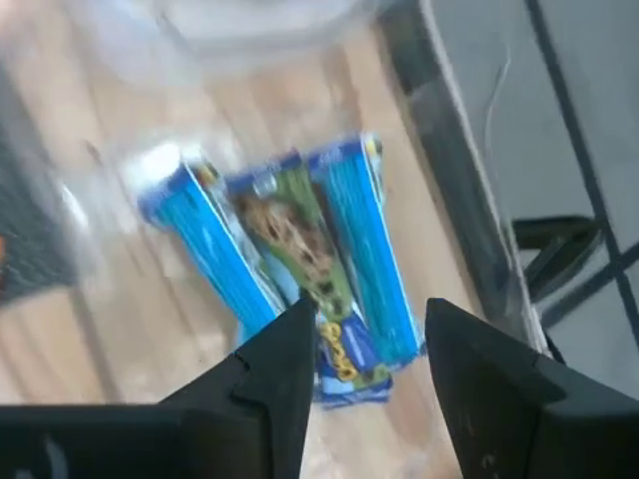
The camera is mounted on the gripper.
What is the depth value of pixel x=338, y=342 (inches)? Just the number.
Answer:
8.5
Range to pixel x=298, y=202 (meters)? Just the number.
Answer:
0.210
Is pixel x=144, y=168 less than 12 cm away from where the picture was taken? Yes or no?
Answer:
No
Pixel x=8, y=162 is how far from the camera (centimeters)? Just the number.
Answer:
18.9
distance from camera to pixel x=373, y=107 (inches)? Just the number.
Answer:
10.4
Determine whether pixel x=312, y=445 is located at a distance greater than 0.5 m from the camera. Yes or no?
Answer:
No
